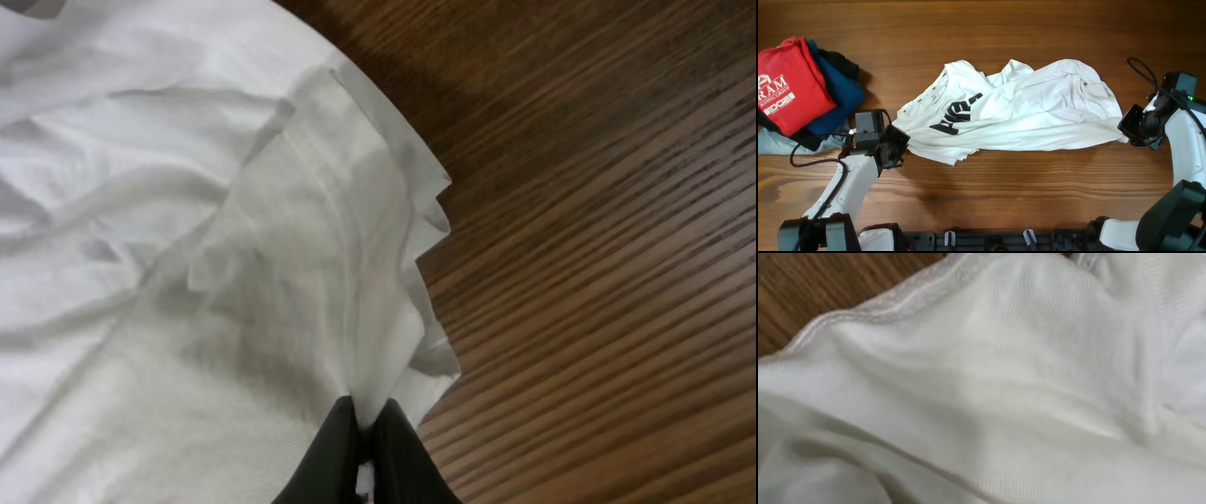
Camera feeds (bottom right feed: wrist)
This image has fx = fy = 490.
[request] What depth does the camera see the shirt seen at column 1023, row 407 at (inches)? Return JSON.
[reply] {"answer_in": 4.5}
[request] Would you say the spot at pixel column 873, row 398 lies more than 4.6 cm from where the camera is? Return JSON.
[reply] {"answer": true}
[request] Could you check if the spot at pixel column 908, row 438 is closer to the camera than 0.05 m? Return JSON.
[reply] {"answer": false}
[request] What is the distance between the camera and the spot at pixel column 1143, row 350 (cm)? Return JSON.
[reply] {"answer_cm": 12.3}
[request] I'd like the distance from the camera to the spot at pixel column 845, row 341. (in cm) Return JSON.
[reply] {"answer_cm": 9.2}
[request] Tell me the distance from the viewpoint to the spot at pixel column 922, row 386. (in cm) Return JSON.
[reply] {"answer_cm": 10.1}
